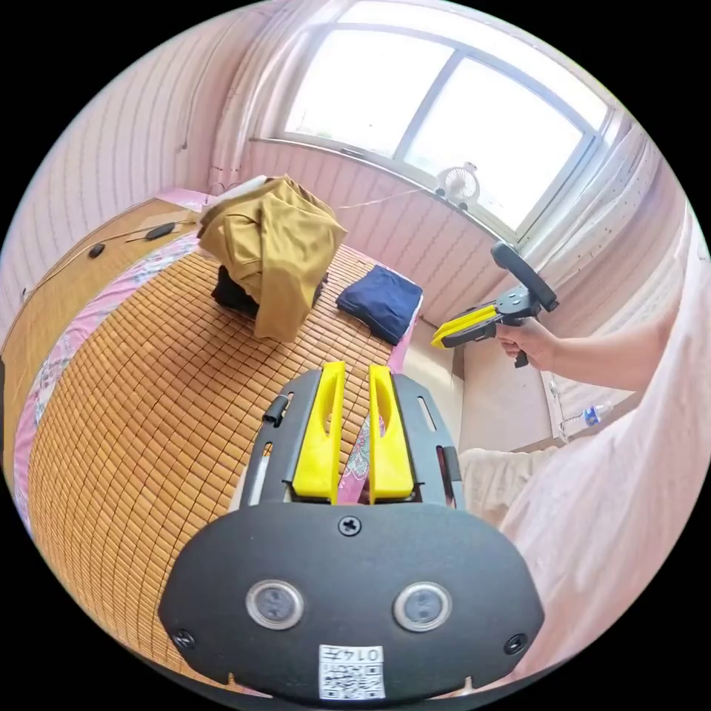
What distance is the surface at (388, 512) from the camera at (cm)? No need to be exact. Approx. 5 cm
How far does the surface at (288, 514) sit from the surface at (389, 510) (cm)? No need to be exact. Approx. 3 cm
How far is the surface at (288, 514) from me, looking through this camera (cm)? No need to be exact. Approx. 5 cm
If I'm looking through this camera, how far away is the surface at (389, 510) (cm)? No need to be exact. Approx. 5 cm
